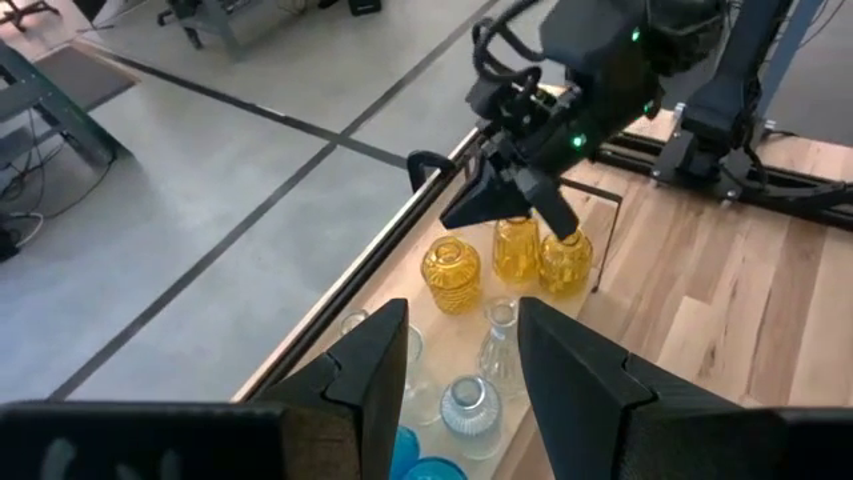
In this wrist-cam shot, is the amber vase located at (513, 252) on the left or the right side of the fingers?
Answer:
Right
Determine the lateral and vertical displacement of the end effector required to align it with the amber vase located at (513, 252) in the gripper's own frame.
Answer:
Right 9.3 centimetres, down 13.8 centimetres
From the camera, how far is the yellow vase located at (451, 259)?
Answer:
51.1 centimetres
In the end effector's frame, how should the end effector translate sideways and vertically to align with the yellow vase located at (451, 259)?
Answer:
Right 1.4 centimetres, down 13.7 centimetres
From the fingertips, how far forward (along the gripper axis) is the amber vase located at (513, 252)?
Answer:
40.3 centimetres
